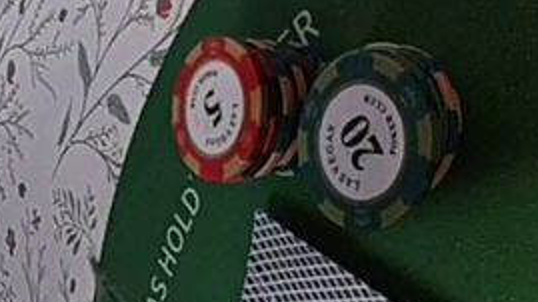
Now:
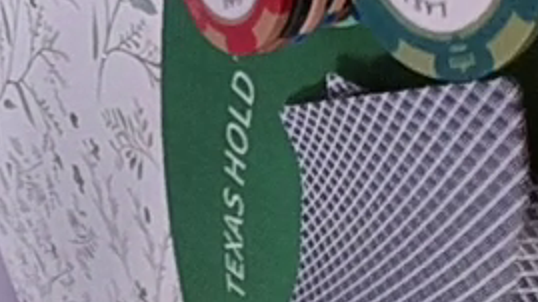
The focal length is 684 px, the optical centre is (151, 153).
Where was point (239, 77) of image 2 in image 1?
[189, 191]
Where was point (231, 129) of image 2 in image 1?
[171, 230]
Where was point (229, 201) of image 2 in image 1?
[154, 286]
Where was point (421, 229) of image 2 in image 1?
out of view
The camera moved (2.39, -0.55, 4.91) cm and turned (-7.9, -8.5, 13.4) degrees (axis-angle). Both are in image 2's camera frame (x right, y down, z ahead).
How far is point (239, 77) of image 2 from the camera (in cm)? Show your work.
Same point in image 1: (189, 191)
Lens distortion: small
Corrected for the turn = (189, 191) rotated by (7.9, 8.5, -13.4) degrees = (289, 75)
Parallax in x = 289 - 239 = 50 px
Pixels from centre = 289 - 151 = 138 px
Depth = (focal length · move right - pixels from centre · move ahead) / parallax = (684 · 2.39 - 138 · 4.91) / 50 = (1634.76 - 677.58) / 50 = 957.18 / 50 = 19.1 cm
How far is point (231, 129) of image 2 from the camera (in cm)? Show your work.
Same point in image 1: (171, 230)
Lens distortion: small
Corrected for the turn = (171, 230) rotated by (7.9, 8.5, -13.4) degrees = (279, 118)
Parallax in x = 279 - 231 = 48 px
Pixels from centre = 279 - 151 = 128 px
Depth = (focal length · move right - pixels from centre · move ahead) / parallax = (684 · 2.39 - 128 · 4.91) / 48 = (1634.76 - 628.48) / 48 = 1006.28 / 48 = 21.0 cm
